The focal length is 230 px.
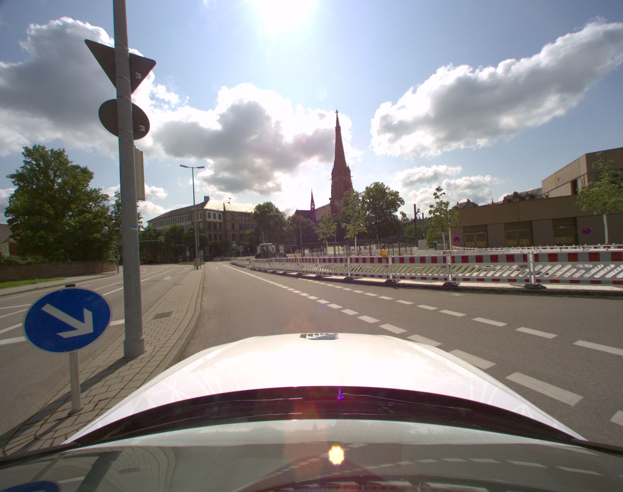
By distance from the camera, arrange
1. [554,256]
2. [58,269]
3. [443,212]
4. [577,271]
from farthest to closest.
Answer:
[58,269] → [443,212] → [577,271] → [554,256]

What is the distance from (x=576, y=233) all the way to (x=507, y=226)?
4.28 meters

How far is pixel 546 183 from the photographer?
2473 centimetres

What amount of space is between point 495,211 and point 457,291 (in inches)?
691

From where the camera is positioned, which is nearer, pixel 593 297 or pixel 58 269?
pixel 593 297

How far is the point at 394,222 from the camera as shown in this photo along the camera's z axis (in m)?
67.1

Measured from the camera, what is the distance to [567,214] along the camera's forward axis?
18151mm

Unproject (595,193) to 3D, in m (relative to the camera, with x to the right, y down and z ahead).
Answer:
(15.04, -2.72, 12.55)

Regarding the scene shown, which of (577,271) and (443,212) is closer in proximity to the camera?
(577,271)

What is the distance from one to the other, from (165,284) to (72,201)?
140ft

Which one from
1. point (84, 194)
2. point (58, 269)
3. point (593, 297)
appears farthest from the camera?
point (84, 194)

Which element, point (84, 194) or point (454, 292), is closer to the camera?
point (454, 292)

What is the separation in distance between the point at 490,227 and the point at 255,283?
20.7 m

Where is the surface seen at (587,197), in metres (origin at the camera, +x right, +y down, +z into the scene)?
(15.45, -2.63, 13.29)

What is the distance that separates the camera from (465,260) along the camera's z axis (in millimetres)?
7904

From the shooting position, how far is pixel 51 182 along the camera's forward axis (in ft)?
135

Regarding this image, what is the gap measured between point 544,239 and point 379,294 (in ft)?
66.5

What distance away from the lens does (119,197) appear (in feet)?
150

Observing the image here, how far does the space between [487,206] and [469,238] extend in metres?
3.10

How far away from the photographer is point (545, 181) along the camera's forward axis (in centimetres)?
2468

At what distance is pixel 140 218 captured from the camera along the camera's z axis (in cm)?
4723

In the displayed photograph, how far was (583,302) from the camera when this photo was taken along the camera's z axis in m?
5.20

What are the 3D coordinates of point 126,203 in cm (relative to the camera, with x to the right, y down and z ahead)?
(-3777, -808, 4651)
